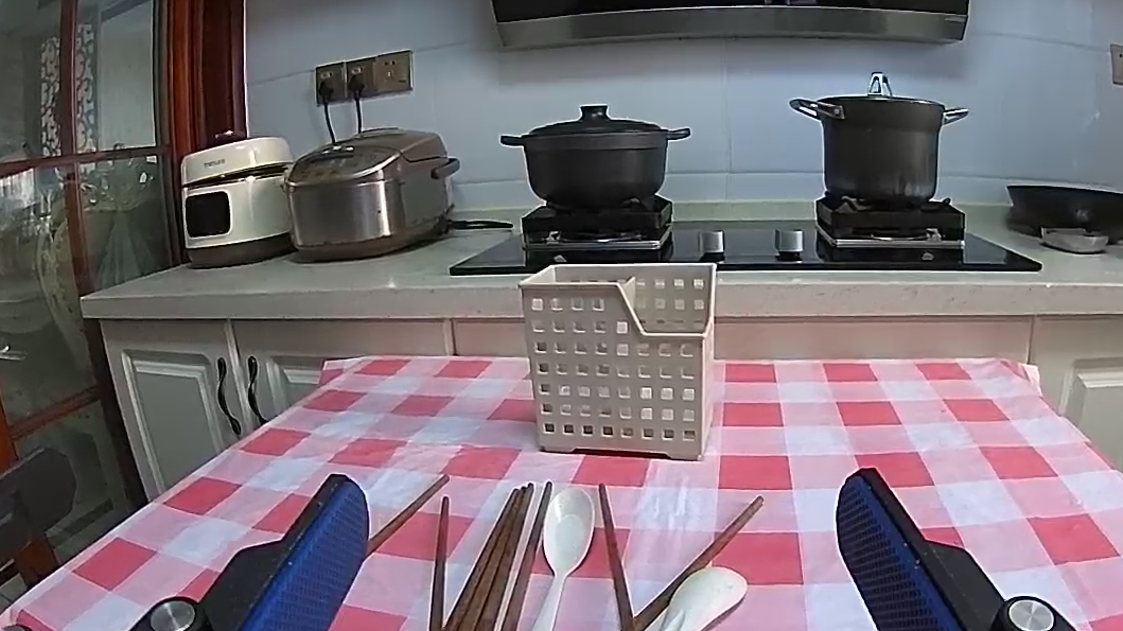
the white perforated utensil holder_width = 0.147 metres
camera range to the rice cooker = 1.080 metres
viewer distance to the stove at (927, 237) = 0.895 metres
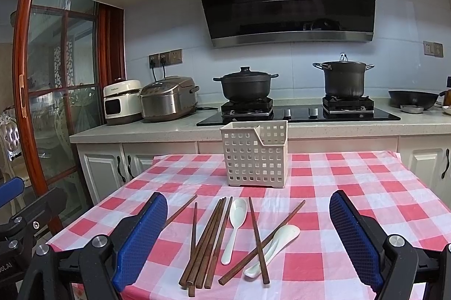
camera range to the white spoon at (287, 234) = 0.340 metres
viewer distance to the white perforated utensil holder = 0.514 metres
